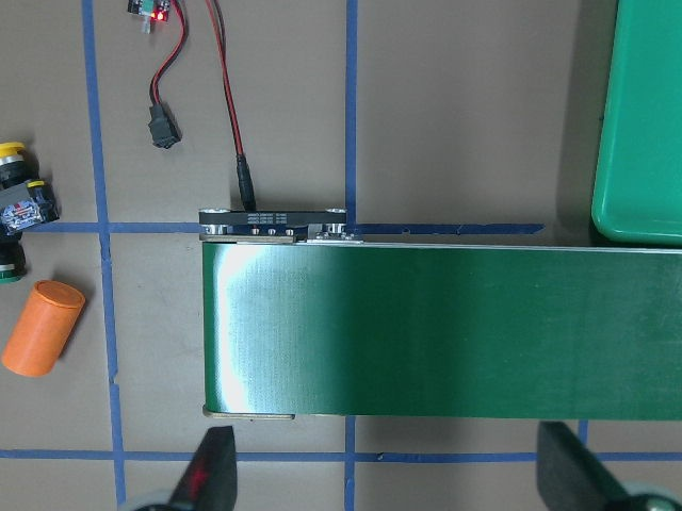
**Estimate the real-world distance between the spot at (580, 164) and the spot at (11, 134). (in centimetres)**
52.0cm

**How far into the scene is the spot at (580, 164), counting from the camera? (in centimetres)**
45.8cm

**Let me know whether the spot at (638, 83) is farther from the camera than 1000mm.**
No

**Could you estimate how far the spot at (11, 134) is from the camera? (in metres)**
0.450m

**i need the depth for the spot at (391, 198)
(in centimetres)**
46.1cm

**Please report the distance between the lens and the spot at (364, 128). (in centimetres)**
44.8cm

